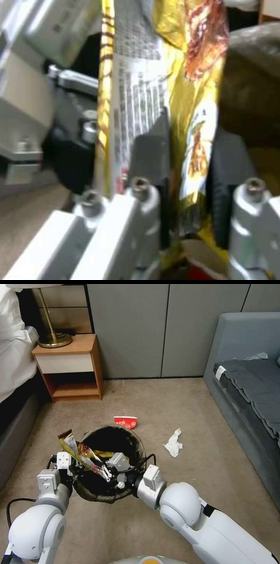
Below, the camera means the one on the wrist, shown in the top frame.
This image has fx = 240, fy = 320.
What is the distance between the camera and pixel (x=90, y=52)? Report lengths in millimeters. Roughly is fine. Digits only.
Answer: 696
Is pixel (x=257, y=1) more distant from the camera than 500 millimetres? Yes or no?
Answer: Yes
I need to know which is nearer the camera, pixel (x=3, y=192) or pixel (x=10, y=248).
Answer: pixel (x=10, y=248)
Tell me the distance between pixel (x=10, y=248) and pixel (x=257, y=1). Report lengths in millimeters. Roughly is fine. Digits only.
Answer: 977
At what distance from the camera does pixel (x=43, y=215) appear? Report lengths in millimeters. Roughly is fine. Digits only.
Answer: 693
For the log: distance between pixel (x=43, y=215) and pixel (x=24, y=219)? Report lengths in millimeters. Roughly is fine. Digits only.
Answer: 53
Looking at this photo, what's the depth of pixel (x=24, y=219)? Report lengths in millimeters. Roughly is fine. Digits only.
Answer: 695
